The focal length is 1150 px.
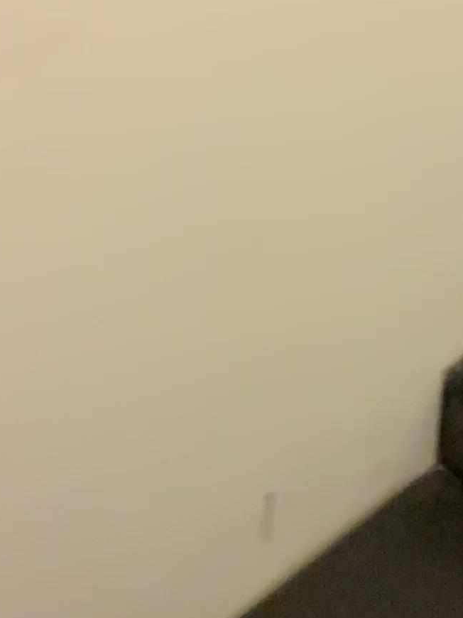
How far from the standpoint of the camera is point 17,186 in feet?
2.57

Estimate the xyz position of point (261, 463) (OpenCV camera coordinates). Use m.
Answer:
(0.03, 0.16, 1.21)

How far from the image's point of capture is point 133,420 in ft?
3.35

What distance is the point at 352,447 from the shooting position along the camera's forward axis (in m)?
1.32

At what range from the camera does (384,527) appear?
143 centimetres

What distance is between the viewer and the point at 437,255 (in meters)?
1.21

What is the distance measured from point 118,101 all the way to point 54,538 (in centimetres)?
43

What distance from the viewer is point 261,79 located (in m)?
0.88

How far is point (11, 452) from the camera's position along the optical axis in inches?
36.8

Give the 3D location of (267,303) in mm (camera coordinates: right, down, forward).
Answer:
(33, -5, 1055)

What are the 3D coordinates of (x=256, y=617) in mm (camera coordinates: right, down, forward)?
(30, 359, 1350)

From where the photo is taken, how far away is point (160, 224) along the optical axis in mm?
898

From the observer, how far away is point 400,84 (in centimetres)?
100
